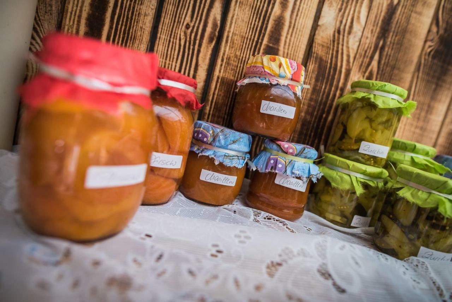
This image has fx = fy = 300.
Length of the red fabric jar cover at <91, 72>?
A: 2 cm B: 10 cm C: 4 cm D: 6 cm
B
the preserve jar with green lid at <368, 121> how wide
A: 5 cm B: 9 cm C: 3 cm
B
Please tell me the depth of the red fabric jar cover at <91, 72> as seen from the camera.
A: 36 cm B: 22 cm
B
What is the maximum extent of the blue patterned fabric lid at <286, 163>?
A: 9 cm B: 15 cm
A
